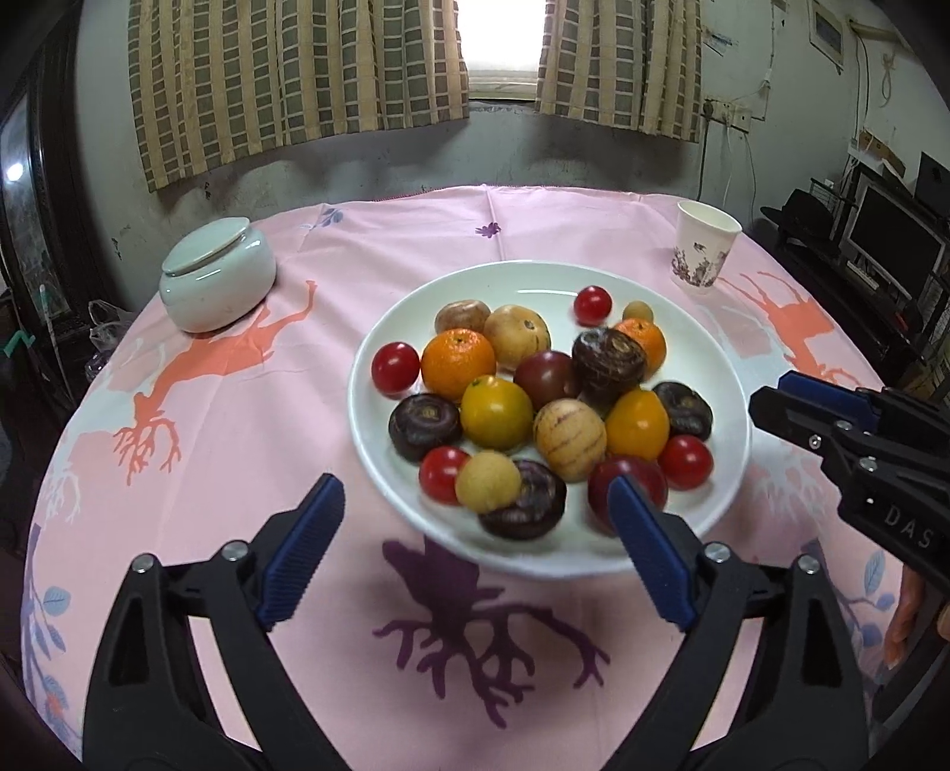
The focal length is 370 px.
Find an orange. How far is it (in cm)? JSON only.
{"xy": [456, 357], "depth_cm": 20.8}
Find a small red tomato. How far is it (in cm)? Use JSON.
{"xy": [684, 459], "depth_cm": 16.6}
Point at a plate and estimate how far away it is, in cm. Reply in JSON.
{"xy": [572, 550], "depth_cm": 15.5}
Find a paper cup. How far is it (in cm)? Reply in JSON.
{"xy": [707, 231], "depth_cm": 27.3}
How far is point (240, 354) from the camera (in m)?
0.27
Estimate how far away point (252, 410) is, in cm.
22.9
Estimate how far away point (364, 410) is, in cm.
19.9
